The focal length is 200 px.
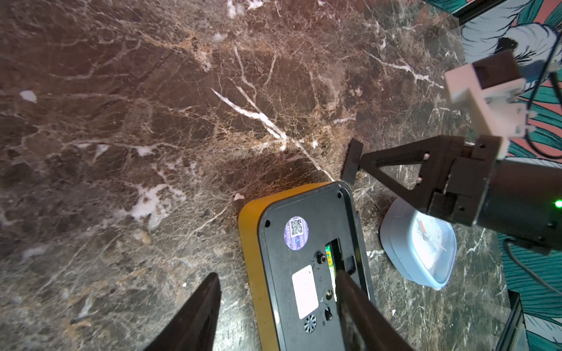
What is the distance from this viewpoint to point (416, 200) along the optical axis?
6.65 inches

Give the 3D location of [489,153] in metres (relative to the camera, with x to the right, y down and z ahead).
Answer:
(0.158, -0.012, 0.146)

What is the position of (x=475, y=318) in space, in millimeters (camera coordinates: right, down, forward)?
(400, 278, 393)

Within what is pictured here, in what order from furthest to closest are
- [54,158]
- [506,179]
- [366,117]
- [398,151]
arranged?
[366,117]
[398,151]
[506,179]
[54,158]

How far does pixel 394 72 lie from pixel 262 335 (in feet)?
1.218

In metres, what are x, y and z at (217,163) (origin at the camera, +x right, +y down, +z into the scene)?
(-0.047, -0.005, 0.160)

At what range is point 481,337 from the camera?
400mm

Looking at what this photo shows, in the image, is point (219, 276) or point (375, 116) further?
point (375, 116)

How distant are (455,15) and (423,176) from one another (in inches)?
26.18

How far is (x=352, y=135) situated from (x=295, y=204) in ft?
0.467

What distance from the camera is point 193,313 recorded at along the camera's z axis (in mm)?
69

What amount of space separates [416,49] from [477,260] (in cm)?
43.3

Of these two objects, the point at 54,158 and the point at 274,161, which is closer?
the point at 54,158

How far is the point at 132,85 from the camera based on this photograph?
0.136 m

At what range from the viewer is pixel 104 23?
130 mm

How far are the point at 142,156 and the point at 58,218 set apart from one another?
52 mm

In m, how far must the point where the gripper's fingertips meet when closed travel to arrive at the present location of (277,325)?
0.060

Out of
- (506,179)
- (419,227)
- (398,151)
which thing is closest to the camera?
(506,179)

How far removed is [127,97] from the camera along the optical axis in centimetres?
13.3

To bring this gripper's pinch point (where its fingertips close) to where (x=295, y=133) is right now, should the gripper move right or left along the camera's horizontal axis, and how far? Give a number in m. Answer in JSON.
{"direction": "right", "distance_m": 0.020}

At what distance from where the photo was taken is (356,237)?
0.582 ft

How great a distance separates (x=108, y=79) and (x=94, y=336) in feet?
0.487

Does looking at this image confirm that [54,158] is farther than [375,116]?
No

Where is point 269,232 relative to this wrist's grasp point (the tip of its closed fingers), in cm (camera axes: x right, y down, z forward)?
(-0.4, -0.9, 4.4)

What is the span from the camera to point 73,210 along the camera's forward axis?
0.380 ft

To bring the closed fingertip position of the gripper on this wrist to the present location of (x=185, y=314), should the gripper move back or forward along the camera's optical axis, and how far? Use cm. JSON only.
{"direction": "back", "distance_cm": 2.7}

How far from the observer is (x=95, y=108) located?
0.125 m
